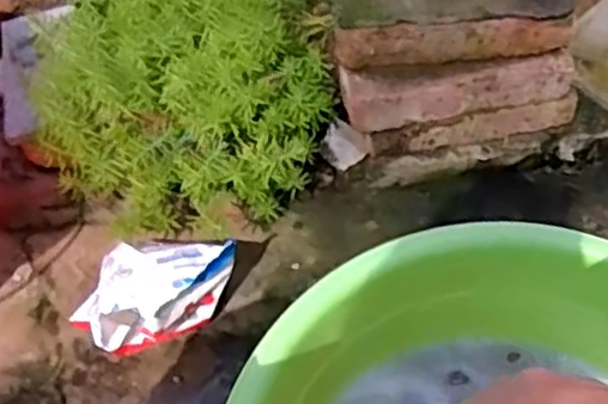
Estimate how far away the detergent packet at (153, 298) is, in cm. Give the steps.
Opposite edges: (72, 313), (215, 313)
True span: about 13.6 cm
Apparent span = 215 - 72 = 143 px
Focal length: about 810 px
Distance from the camera = focal length * true span / apparent span = 810 * 13.6 / 143 = 77.0 cm
